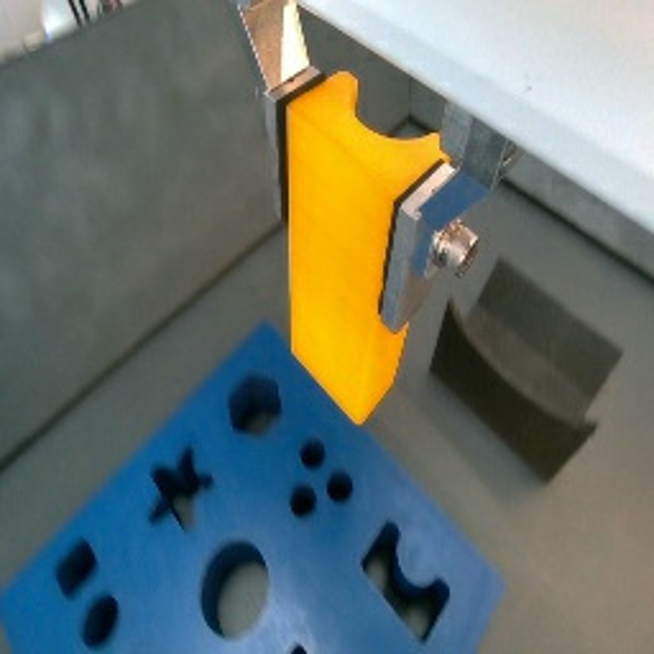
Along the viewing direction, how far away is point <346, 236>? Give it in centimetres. Looks like 13.2 centimetres.
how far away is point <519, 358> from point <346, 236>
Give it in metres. ~0.299 metres
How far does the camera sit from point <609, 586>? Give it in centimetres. 28.9 centimetres or so.
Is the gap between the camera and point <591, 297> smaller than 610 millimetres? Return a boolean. true
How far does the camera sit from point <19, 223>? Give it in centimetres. Roughly 33.9 centimetres.
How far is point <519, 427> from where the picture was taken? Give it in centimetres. About 31.7 centimetres from the camera.
